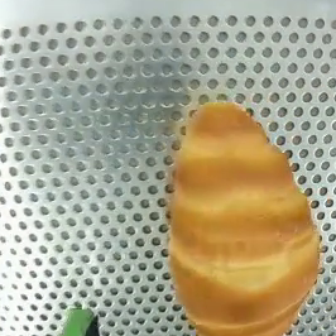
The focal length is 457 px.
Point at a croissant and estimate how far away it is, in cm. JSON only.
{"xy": [241, 235], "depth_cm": 18.0}
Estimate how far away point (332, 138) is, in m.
0.220
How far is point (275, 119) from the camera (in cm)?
21.1
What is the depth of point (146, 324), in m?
0.243
